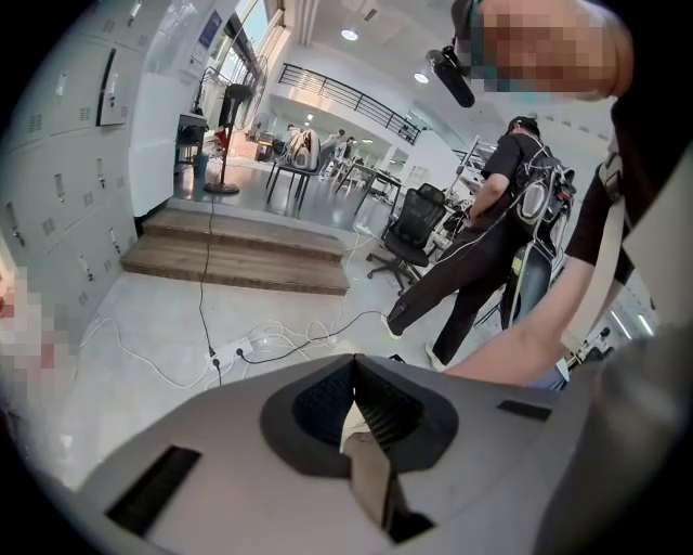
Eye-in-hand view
3D distance between the point at (358,269) and the point at (384,193):
5.05 meters
3D distance between the point at (435,222) and the point at (321,133):
6.17 meters
3D distance between the point at (289,156) and the point at (288,262):
1.08 meters
the point at (288,262) camera distance:
1.28 meters
camera range to the point at (321,133):
5.05 meters
the point at (358,269) depth value:
1.83 meters
closest between the point at (222,292) and the point at (435,222):
The point at (222,292)
